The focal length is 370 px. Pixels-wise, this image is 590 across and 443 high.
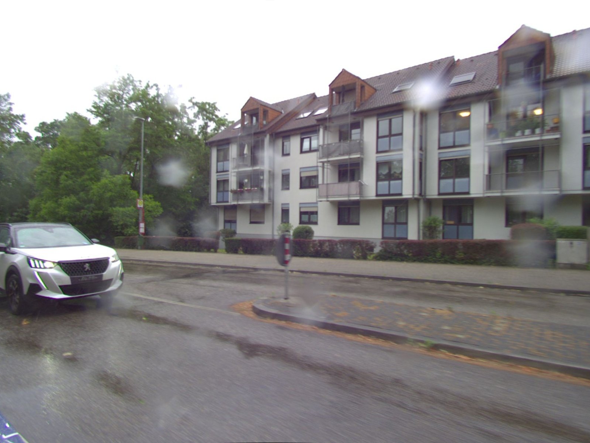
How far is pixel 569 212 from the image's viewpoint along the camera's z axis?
1976 cm

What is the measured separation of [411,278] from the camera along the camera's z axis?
36.1ft

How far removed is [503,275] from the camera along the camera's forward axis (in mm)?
10748

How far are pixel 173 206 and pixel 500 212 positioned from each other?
31828 mm

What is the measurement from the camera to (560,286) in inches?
364

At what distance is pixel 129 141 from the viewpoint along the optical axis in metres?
32.7

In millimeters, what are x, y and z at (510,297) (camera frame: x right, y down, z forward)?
(7643, 2629, 13647)

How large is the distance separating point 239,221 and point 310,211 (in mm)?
7586

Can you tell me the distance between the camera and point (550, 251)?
13151 millimetres

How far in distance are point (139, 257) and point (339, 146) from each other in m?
14.5

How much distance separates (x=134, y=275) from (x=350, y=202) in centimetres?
1791

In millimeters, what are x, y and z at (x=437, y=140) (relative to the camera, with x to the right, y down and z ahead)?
(8545, -4721, 22664)

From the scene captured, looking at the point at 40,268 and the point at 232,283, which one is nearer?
the point at 40,268

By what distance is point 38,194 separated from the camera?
112ft

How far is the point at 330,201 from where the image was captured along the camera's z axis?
27016 mm

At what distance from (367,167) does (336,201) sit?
3.62 metres

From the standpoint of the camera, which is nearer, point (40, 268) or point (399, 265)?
point (40, 268)

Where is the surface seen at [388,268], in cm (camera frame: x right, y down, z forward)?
(313, 152, 1257)

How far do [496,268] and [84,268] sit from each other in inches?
463

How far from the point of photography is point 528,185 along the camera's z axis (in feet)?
68.6

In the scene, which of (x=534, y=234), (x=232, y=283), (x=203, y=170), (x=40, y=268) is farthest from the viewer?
(x=203, y=170)

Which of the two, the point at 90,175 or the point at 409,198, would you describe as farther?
the point at 90,175

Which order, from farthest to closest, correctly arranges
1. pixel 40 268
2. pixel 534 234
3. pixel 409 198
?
1. pixel 409 198
2. pixel 534 234
3. pixel 40 268
